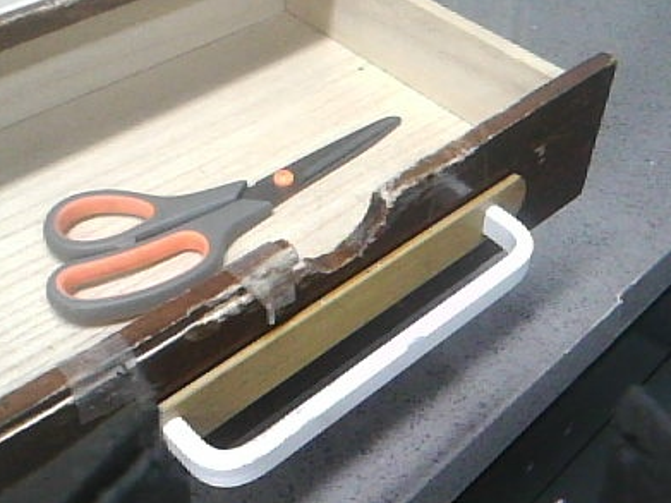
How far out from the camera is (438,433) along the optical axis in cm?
43.5

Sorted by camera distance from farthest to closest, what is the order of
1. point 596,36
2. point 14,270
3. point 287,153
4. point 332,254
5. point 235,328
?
point 596,36
point 287,153
point 14,270
point 332,254
point 235,328

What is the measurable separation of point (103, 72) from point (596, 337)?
0.317m

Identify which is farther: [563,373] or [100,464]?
[563,373]

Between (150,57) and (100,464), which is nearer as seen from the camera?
(100,464)

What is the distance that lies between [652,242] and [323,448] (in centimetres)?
25.5

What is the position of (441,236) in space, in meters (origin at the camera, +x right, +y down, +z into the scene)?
(0.042, -0.006, 0.326)

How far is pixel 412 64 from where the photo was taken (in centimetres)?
45.7

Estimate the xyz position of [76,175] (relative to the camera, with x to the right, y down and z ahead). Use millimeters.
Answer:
(-127, -37, 427)

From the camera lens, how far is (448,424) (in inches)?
17.25

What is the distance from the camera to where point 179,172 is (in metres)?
0.427

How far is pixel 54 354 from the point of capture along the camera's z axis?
346mm

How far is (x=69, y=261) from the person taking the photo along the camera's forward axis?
1.228 ft

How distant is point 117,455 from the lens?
0.312 feet

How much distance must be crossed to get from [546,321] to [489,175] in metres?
0.180

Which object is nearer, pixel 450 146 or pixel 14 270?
pixel 450 146

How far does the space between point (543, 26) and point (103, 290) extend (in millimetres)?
523

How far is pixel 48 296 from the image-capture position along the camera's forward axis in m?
0.360

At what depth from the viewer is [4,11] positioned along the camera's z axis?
35.8cm

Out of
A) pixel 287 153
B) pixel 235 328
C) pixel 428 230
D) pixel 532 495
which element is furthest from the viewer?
pixel 532 495

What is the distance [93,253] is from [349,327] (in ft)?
0.440

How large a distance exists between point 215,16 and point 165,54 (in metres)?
0.036

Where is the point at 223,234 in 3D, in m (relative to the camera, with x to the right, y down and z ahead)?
(-0.049, -0.008, 0.380)
